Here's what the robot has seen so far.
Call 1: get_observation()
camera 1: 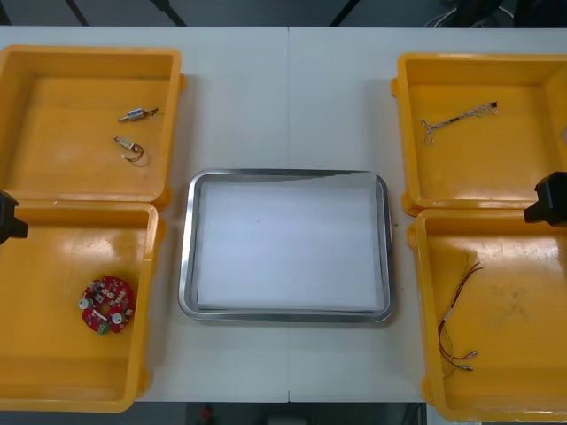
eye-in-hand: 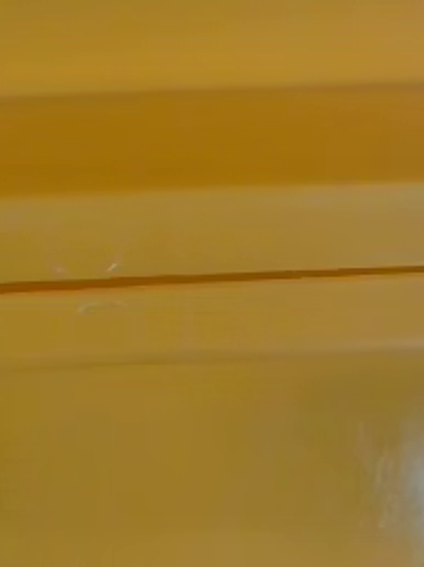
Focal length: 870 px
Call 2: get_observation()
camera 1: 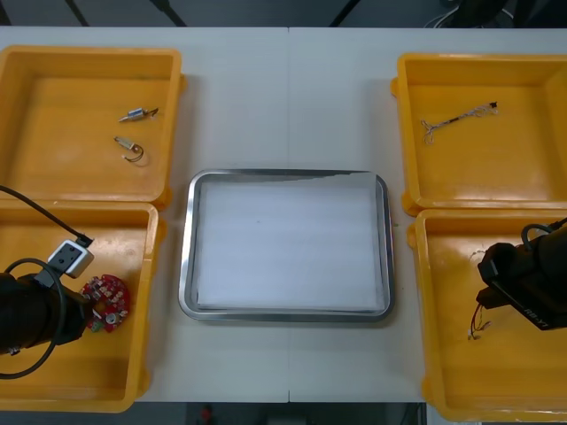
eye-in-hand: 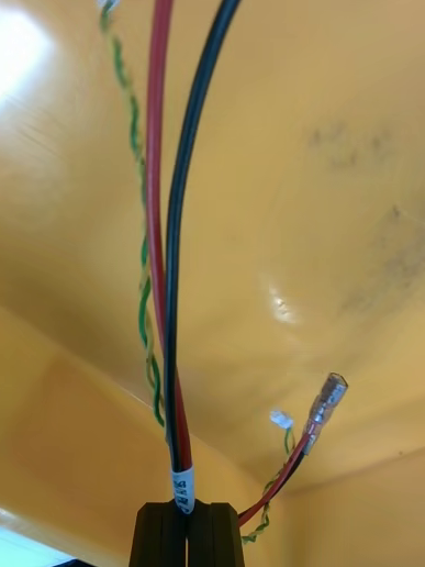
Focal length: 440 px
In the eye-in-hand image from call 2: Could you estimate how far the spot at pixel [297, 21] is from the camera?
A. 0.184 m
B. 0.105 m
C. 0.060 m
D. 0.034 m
B.

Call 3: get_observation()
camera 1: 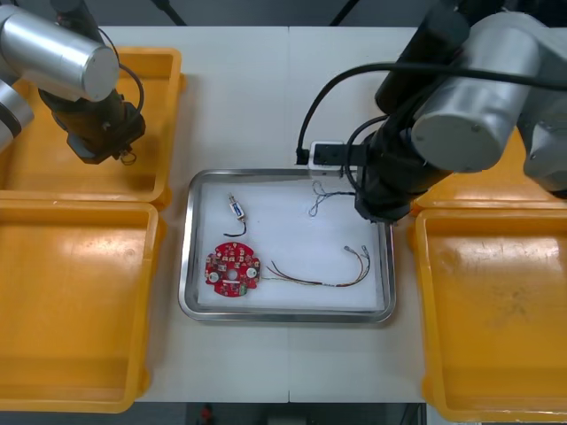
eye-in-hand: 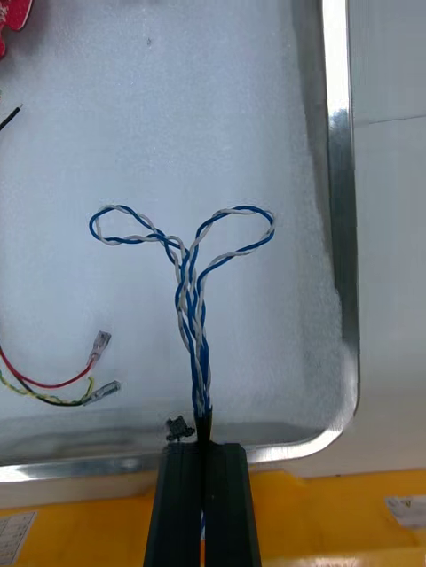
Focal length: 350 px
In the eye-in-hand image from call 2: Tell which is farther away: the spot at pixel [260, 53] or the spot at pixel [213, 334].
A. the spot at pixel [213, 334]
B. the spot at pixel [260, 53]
A.

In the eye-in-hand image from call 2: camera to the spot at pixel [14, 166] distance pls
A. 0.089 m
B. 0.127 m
B.

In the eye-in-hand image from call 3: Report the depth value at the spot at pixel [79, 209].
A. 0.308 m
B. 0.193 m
B.

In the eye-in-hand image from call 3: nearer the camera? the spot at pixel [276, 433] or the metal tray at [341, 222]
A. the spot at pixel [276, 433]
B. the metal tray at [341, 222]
B.

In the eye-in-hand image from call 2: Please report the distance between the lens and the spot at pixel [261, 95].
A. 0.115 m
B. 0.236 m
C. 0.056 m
A.

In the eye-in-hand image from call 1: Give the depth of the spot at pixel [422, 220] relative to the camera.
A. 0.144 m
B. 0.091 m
A.

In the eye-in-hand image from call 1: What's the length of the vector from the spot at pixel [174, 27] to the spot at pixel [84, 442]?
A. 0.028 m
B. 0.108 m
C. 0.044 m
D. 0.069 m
B.

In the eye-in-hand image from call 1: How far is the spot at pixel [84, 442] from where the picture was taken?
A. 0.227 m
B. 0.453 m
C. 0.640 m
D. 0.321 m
A.

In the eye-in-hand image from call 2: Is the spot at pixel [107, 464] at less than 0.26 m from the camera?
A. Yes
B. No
A.

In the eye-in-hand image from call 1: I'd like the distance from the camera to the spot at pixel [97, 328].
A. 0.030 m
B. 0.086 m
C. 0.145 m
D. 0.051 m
C.

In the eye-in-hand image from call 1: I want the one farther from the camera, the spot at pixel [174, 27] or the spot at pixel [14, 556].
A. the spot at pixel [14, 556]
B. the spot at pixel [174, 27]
A.

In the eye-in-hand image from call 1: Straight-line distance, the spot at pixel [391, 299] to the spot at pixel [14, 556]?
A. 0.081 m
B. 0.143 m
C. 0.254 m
B.

